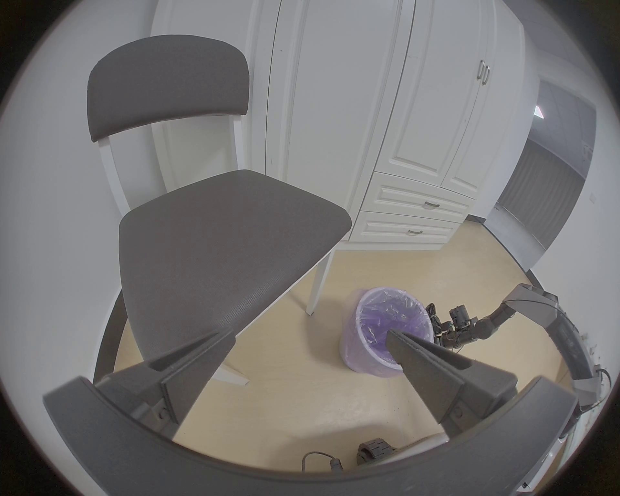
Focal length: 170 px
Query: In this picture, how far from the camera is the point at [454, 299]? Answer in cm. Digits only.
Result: 73
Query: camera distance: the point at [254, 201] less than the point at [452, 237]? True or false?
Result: true
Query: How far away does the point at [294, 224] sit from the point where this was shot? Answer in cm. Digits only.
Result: 27
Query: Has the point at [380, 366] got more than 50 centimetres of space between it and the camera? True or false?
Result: false
